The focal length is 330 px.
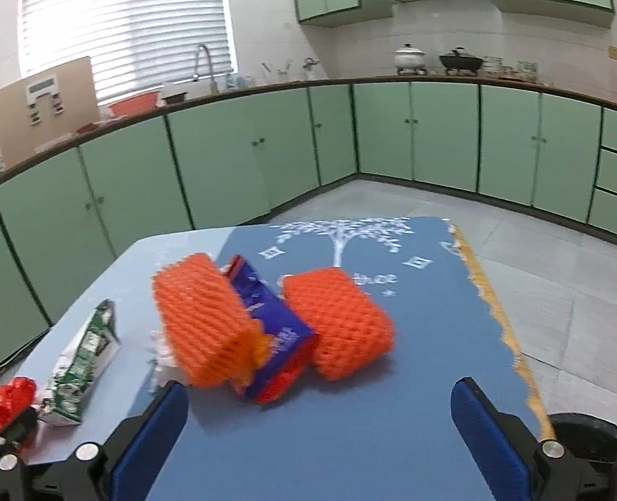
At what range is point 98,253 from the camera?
1.282m

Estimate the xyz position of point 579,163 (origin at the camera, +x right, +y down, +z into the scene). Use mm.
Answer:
(1446, -527, 1273)

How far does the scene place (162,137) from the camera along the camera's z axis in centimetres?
137.2

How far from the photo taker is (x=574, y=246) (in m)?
1.285

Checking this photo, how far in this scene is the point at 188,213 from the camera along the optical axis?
1.584m

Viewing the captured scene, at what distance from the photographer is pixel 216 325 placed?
0.669 feet

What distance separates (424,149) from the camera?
6.522ft

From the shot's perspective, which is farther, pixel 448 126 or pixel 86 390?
pixel 448 126

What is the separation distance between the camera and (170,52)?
5.622 feet

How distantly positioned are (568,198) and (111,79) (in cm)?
272.2

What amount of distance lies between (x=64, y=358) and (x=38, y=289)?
1.299 meters

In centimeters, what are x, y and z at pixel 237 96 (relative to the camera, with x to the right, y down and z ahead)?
(-37.1, -81.7, 156.7)

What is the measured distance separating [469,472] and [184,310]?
227 mm

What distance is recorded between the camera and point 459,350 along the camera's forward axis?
0.247 metres

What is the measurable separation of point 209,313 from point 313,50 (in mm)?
2913

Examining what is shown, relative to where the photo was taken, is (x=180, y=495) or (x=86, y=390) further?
(x=86, y=390)

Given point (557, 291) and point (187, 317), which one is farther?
point (557, 291)

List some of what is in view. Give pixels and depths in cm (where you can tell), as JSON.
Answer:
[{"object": "blue cloth", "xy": [319, 485], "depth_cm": 16.2}, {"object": "blue snack bag", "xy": [276, 335], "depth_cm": 22.6}, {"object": "black bin", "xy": [592, 437]}]
